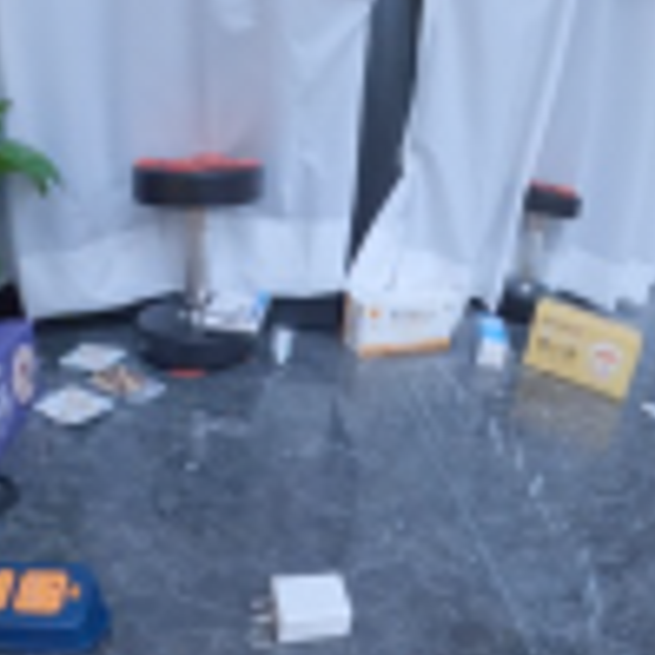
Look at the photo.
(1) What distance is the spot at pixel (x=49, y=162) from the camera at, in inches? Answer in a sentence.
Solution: The camera is separated from the spot at pixel (x=49, y=162) by 24.7 in.
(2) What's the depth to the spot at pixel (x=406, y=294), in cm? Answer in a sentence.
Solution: The spot at pixel (x=406, y=294) sits 86.4 cm from the camera.
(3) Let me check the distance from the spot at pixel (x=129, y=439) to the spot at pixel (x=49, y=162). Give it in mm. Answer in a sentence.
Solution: The distance of the spot at pixel (x=129, y=439) from the spot at pixel (x=49, y=162) is about 354 mm.
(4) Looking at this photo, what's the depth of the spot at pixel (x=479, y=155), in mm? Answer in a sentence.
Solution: In this image, the depth of the spot at pixel (x=479, y=155) is roughly 846 mm.
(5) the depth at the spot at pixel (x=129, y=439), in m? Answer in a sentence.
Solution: The spot at pixel (x=129, y=439) lies at roughly 0.582 m from the camera.
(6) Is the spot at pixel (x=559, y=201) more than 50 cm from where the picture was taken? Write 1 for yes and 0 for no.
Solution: 1
